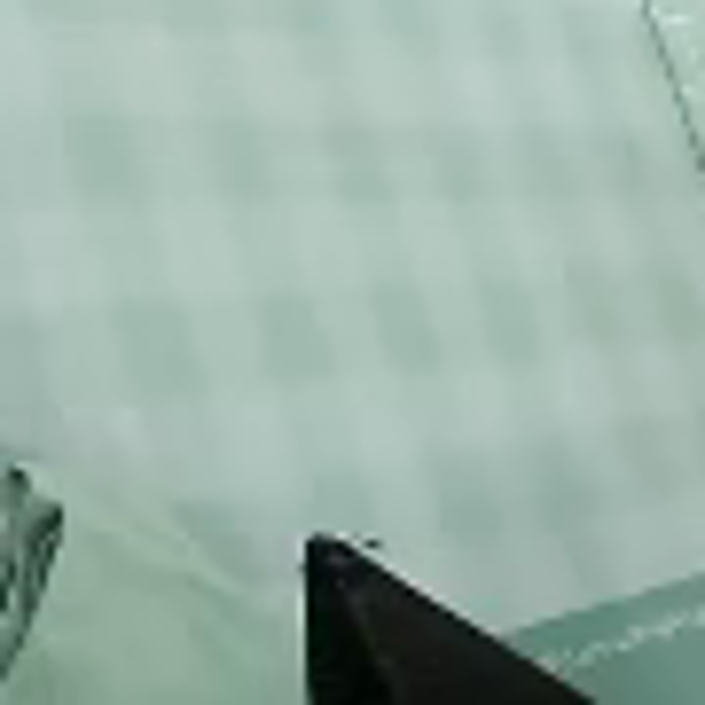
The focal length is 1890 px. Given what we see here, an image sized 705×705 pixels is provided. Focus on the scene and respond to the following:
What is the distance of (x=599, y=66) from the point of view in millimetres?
1027

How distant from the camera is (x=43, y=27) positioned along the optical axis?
706mm

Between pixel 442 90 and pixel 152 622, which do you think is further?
pixel 442 90

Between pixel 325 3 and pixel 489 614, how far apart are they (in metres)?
0.282

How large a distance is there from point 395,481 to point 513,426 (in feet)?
0.311

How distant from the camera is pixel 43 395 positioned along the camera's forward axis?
25.33 inches

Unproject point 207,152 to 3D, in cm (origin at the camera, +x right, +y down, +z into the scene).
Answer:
(-5.8, -8.0, 75.4)

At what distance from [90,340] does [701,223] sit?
1.580 ft

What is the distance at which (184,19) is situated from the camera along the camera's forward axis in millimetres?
772

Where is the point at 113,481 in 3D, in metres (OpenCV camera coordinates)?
(-0.083, 0.045, 0.655)

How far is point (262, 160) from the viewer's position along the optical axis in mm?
781

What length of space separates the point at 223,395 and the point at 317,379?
57 mm

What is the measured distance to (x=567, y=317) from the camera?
0.919 metres

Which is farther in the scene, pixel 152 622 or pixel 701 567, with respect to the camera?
pixel 701 567

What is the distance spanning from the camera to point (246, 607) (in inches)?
26.92

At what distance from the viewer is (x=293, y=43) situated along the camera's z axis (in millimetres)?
825

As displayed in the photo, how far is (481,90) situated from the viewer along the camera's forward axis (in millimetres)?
930

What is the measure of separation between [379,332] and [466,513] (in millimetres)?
84

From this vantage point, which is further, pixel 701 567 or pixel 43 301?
pixel 701 567

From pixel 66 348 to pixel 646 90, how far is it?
0.497 metres

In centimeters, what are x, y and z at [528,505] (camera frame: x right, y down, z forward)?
(7.6, 6.7, 84.1)
